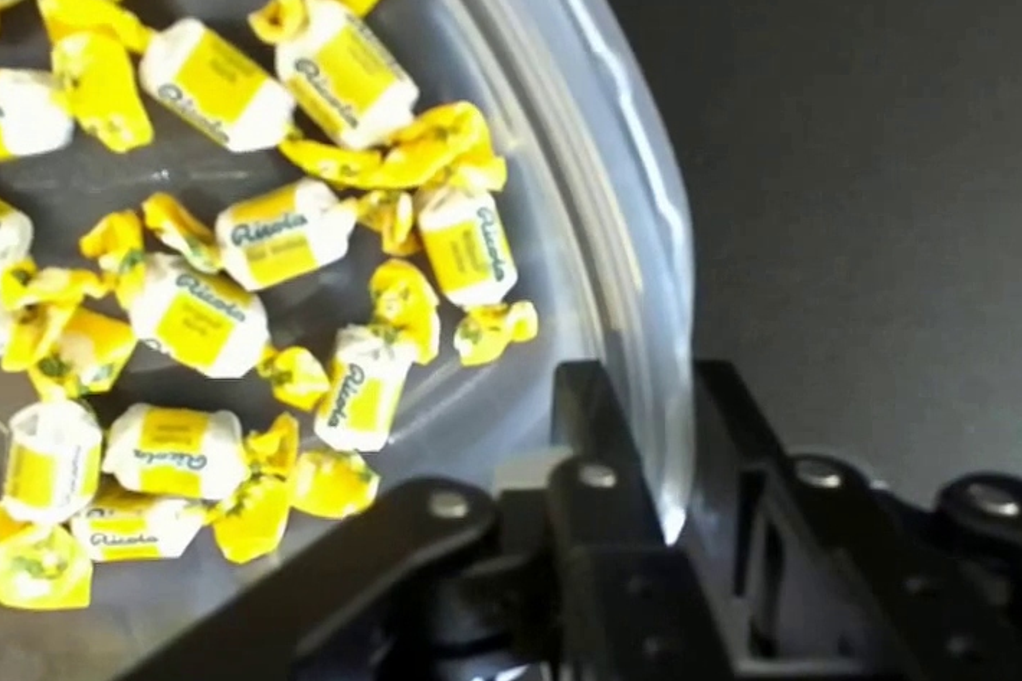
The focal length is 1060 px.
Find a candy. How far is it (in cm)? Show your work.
Position in the image: (212, 89)
Edges: (151, 41), (282, 138)
Size in pixels = √((282 - 151)² + (138 - 41)²) = 163 px
Physical size ≈ 2.7 cm
Distance = focal length × physical size / size in pixels = 1060 × 2.7 / 163 = 17.6 cm
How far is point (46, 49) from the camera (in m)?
0.192
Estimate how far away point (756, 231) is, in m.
0.219
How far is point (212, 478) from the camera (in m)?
0.206
